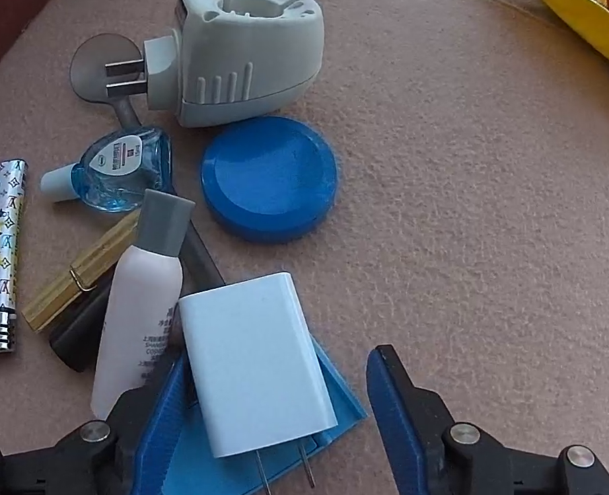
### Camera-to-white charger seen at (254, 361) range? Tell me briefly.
About 10.6 cm from the camera.

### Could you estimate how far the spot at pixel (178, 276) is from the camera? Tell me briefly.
I'd say 11.3 cm.

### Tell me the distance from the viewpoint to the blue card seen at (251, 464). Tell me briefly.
Looks like 11.6 cm.

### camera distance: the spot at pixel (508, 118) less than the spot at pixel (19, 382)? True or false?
false

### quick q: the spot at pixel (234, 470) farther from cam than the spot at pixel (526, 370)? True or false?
false

